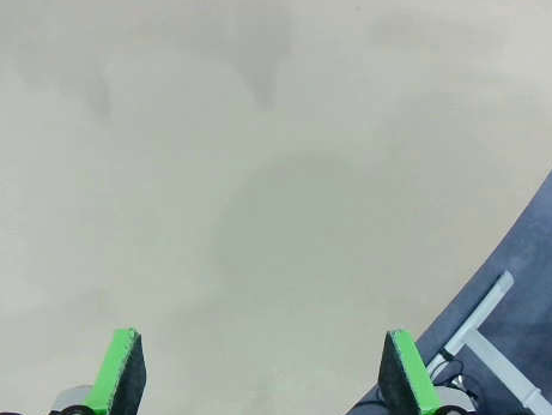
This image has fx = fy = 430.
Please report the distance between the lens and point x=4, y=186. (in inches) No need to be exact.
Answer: Roughly 9 inches.
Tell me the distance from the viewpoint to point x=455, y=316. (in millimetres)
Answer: Roughly 1350 millimetres.
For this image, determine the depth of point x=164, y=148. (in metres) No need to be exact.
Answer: Roughly 0.25 metres.
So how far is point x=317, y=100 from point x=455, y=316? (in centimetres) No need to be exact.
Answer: Roughly 131 centimetres.
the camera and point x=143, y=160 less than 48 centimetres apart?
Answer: Yes.
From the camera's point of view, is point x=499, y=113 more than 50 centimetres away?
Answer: No.
